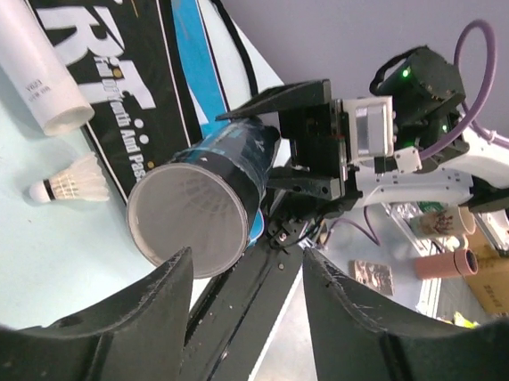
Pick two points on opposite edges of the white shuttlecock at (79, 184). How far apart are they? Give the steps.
Physical size ~ 7.5 cm
Edges: (45, 202), (101, 174)
Size in pixels = sqrt((101 - 45)**2 + (202 - 174)**2) = 63 px
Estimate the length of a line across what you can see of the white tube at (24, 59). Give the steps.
Physical size ~ 6.4 cm
Edges: (5, 72), (50, 43)
Size in pixels = sqrt((50 - 5)**2 + (72 - 43)**2) = 54 px
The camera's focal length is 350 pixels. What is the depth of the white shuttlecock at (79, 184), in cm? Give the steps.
Distance from the camera = focal length * physical size / size in pixels = 350 * 7.5 / 63 = 41.7 cm
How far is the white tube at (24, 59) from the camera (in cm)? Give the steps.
Distance from the camera = focal length * physical size / size in pixels = 350 * 6.4 / 54 = 41.5 cm
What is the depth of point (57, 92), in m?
0.41
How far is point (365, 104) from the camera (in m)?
0.30
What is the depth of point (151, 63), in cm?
55.3
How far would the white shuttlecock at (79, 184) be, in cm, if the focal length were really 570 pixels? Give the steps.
Distance from the camera = focal length * physical size / size in pixels = 570 * 7.5 / 63 = 67.9 cm
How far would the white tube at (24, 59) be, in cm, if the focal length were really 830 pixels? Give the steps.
Distance from the camera = focal length * physical size / size in pixels = 830 * 6.4 / 54 = 98.4 cm
